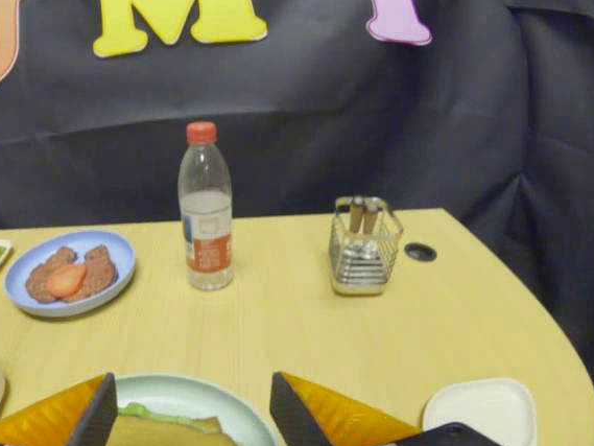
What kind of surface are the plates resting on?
A light wood-coloured table.
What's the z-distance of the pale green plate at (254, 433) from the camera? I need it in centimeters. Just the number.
22.0
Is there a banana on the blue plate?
No, there isn't.
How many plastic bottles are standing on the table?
There is one plastic bottle on the table.
